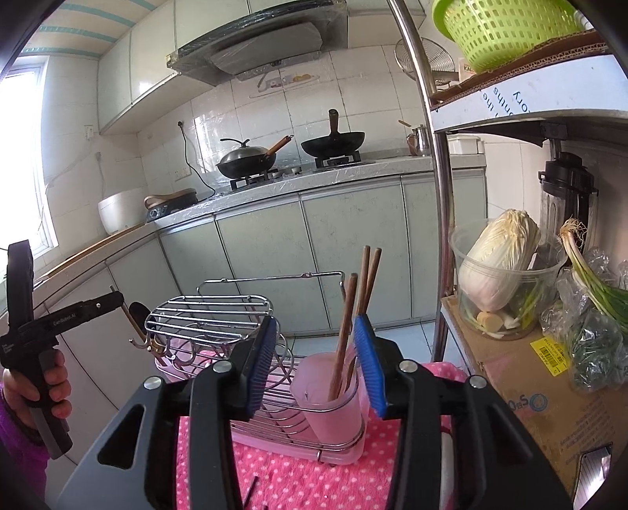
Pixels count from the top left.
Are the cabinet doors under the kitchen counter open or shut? Shut
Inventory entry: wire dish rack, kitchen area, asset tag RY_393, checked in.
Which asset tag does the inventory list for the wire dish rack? The wire dish rack is listed under asset tag RY_393.
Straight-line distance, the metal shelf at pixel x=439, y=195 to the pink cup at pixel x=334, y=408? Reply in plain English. approx 16.4 inches
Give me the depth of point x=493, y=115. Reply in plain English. About 6.9 inches.
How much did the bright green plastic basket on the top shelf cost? Can't tell from the photo
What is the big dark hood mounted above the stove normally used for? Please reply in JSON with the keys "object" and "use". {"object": "range hood", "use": "drawing away smoke, steam and cooking smells"}
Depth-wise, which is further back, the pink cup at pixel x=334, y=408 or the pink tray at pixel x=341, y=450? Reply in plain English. Farther: the pink tray
